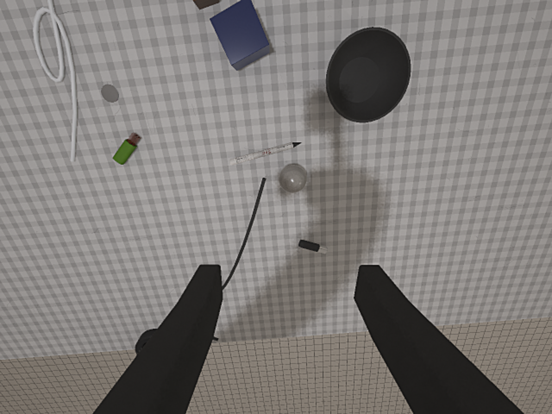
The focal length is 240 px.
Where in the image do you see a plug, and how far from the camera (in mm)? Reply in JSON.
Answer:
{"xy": [312, 246], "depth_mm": 428}

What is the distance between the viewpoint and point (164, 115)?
353mm

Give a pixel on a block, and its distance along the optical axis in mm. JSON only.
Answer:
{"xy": [241, 34], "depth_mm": 276}

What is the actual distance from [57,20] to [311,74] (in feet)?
1.073

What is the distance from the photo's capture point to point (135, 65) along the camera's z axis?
32.9 centimetres

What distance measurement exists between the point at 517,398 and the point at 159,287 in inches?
96.17

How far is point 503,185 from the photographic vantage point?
404mm

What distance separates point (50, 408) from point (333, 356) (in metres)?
1.846

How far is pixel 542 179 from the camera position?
1.319ft

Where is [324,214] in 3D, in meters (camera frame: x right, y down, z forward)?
(0.083, 0.013, 0.418)

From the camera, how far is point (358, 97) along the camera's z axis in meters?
0.345

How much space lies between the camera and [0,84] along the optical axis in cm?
33.4

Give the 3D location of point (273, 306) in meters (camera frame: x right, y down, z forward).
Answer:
(-0.004, 0.201, 0.494)

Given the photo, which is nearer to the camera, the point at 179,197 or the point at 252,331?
the point at 179,197

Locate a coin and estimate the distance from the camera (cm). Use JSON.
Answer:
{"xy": [109, 93], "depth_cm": 33.9}

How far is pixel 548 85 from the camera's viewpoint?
34.8cm

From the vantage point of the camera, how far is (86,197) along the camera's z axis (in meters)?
0.399

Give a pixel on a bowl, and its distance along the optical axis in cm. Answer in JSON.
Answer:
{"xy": [368, 74], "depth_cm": 33.5}

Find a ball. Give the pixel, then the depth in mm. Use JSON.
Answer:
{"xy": [292, 178], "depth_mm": 350}

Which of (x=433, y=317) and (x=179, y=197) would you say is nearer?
(x=179, y=197)

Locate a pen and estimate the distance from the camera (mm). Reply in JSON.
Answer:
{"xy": [263, 153], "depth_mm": 368}

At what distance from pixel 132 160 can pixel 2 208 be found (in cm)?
24.2

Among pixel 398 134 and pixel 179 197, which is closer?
pixel 398 134
